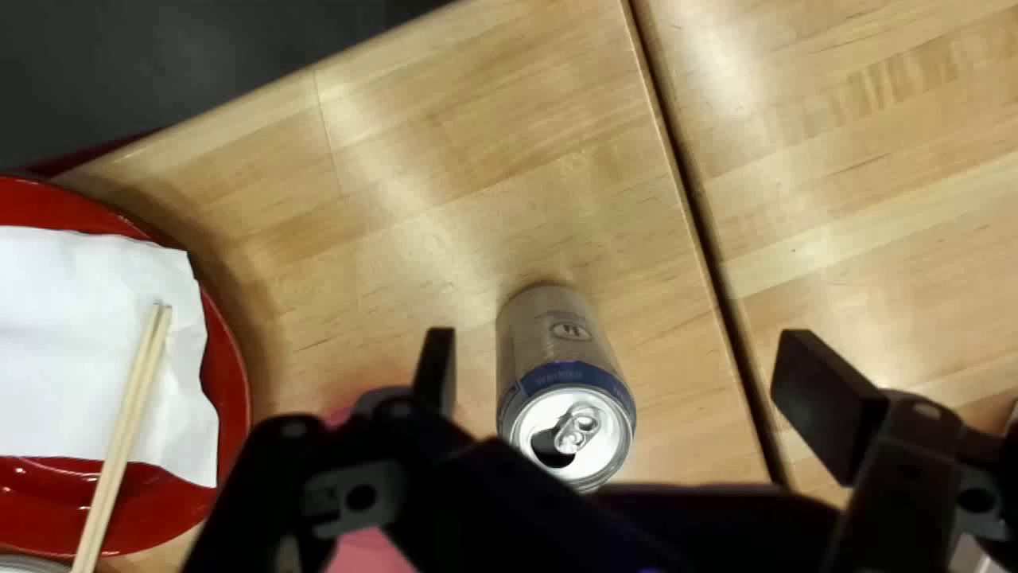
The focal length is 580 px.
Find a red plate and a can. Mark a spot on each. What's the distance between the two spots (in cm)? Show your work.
Red plate: pixel (48, 484), depth ≈ 39.2 cm
Can: pixel (567, 407), depth ≈ 25.8 cm
Offset across the image ≈ 34.4 cm
Depth offset = 39.2 - 25.8 = 13.4 cm
Total distance = √(offset across the image² + depth offset²) = √(34.4² + 13.4²) = 36.9 cm
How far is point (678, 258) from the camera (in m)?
0.36
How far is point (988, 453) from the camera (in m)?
0.11
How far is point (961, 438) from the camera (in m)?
0.11
